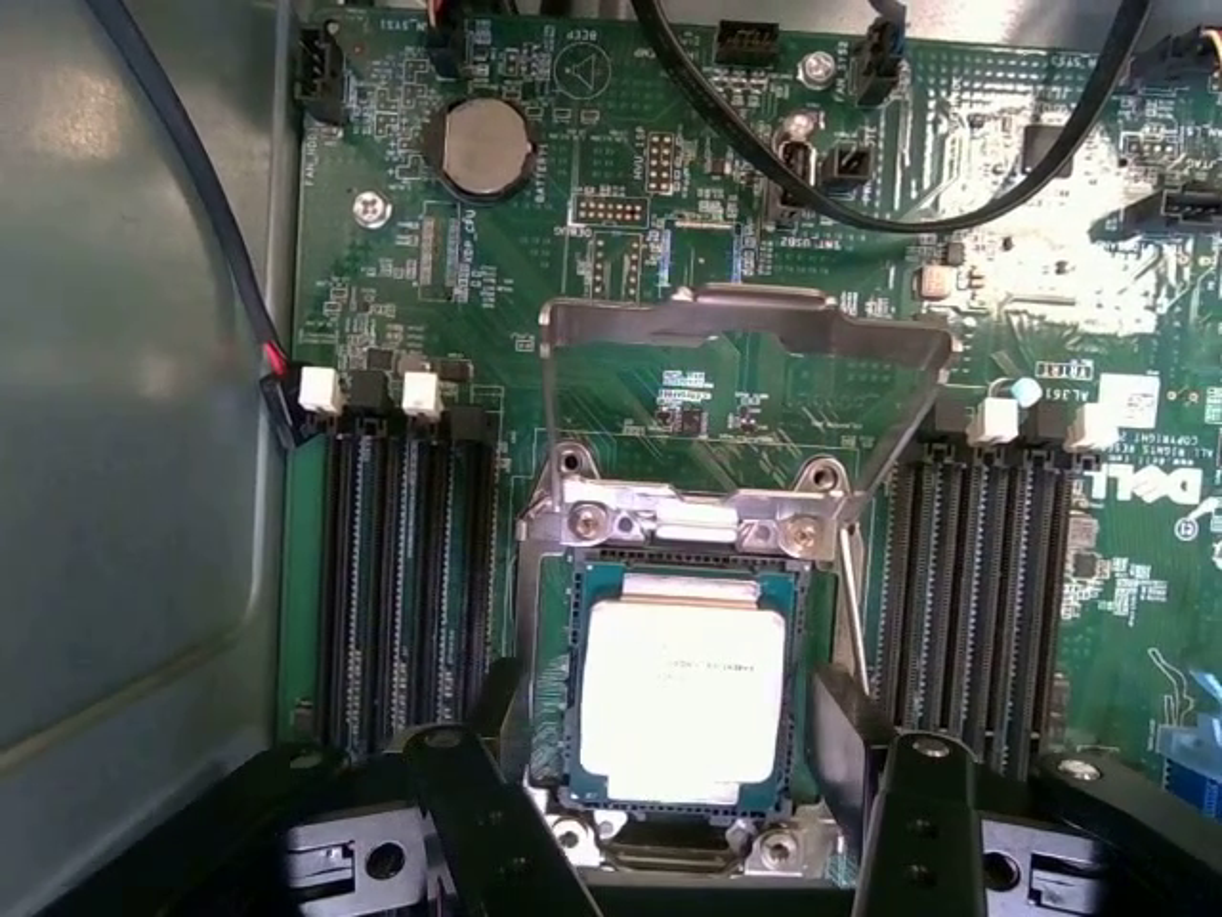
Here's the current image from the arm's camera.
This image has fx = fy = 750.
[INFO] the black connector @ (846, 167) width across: 11 millimetres
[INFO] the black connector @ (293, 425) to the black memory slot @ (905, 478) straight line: 131 millimetres
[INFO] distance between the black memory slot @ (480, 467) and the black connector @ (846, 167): 100 millimetres
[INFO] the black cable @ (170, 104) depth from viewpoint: 118 millimetres
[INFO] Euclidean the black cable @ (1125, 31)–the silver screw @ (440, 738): 181 millimetres
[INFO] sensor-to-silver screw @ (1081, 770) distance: 92 millimetres
